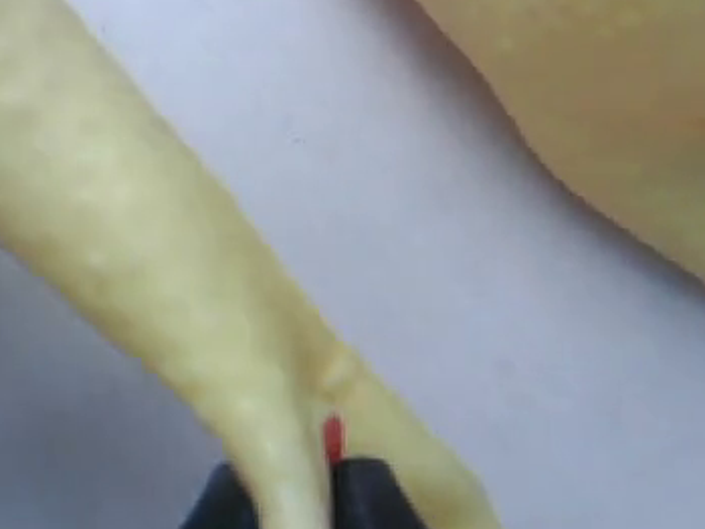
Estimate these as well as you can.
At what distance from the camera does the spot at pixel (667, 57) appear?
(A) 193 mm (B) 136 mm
A
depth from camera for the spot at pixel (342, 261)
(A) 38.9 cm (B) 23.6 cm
B
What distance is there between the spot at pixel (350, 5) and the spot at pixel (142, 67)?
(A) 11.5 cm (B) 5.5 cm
B
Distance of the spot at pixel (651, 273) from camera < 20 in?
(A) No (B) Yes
B
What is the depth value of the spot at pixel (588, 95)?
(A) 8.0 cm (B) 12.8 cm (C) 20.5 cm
C
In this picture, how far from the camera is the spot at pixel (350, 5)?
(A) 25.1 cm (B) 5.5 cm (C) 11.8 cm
A
